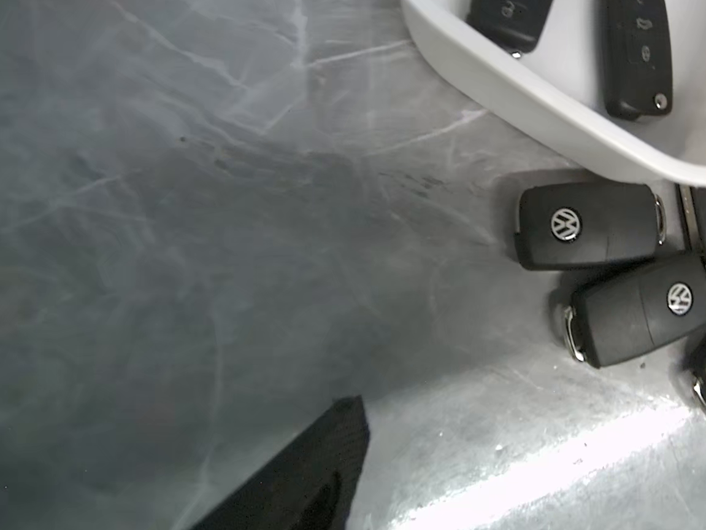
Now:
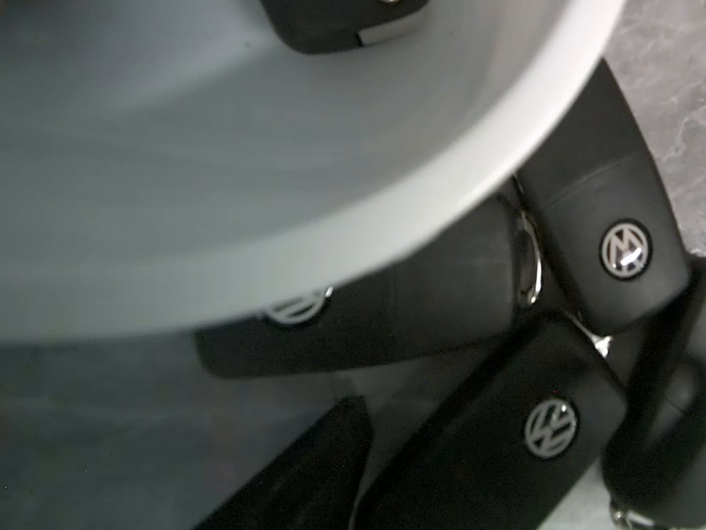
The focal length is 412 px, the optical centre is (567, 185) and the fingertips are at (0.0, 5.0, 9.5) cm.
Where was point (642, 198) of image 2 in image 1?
out of view
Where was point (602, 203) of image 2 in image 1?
out of view
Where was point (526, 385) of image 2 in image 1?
[674, 272]
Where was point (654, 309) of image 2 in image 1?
out of view
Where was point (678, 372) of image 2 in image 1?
out of view
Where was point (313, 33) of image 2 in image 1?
[626, 109]
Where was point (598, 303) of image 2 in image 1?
out of view
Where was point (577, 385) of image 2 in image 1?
[697, 287]
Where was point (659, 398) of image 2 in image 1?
out of view
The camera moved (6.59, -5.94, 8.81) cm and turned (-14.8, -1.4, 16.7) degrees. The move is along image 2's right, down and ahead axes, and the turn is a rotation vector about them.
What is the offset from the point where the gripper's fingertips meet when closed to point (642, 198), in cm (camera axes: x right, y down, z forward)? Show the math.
Match in image 1: out of view, so can't triangulate
Depth ≈ 9.7 cm
Right of the camera = (x - centre x) * depth / focal length = (642 - 567) * 9.7 / 412 = 1.8 cm
Down from the camera = (y - centre y) * depth / focal length = (198 - 185) * 9.7 / 412 = 0.3 cm
Offset = (right, down, depth) - fingertips = (1.8, 0.3, 9.7) - (0.0, 5.0, 9.5) = (1.8, -4.7, 0.2) cm
Would closing now pinch that exact spot? no
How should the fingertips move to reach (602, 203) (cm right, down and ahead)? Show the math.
Match in image 1: out of view, so can't triangulate
Depth ≈ 9.5 cm
Right of the camera = (x - centre x) * depth / focal length = (602 - 567) * 9.5 / 412 = 0.8 cm
Down from the camera = (y - centre y) * depth / focal length = (203 - 185) * 9.5 / 412 = 0.4 cm
Offset = (right, down, depth) - fingertips = (0.8, 0.4, 9.5) - (0.0, 5.0, 9.5) = (0.8, -4.6, 0.0) cm
Would closing now pinch that exact spot? no
